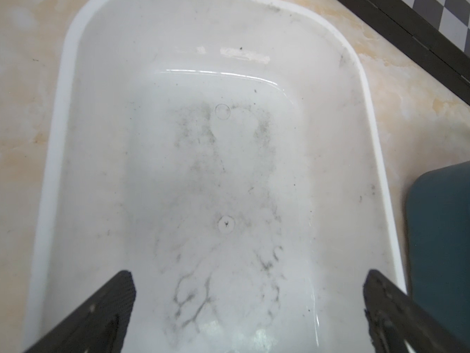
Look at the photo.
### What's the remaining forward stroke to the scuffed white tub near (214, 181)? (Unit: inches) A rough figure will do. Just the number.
3

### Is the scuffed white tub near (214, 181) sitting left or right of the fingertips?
left

